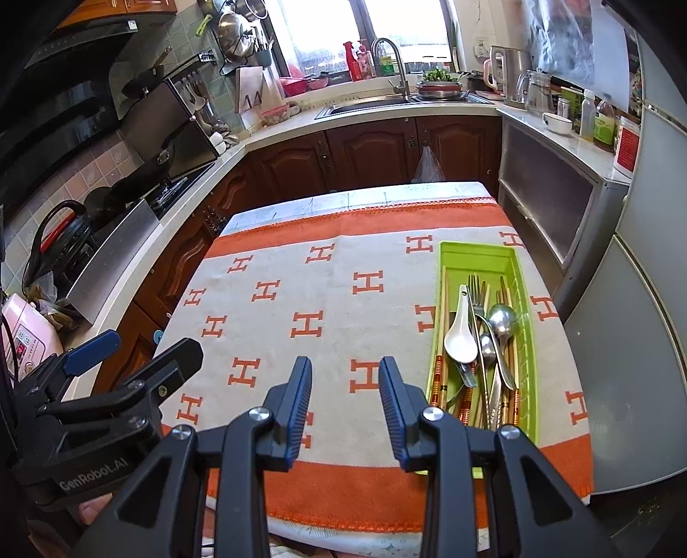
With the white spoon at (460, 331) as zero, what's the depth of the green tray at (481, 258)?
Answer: ~2.2 inches
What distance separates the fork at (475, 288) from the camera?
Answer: ~13.0 inches
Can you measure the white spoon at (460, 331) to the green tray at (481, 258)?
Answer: ~5.0 inches
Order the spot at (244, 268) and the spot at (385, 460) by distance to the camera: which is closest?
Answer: The spot at (385, 460)
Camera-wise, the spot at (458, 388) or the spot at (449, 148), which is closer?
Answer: The spot at (458, 388)
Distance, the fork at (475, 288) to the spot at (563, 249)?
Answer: ~21.0 inches
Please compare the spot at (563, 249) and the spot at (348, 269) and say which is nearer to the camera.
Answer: The spot at (348, 269)
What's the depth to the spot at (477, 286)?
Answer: ~13.1 inches
